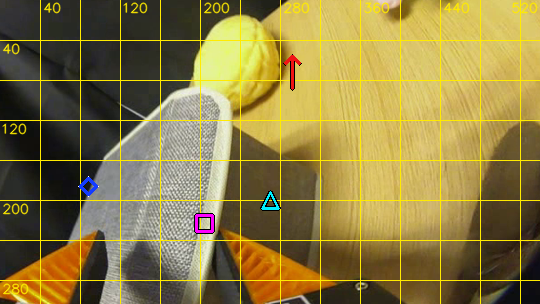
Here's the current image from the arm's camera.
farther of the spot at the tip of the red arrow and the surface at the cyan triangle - The spot at the tip of the red arrow
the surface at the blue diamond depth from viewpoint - 73 cm
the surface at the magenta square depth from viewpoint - 13 cm
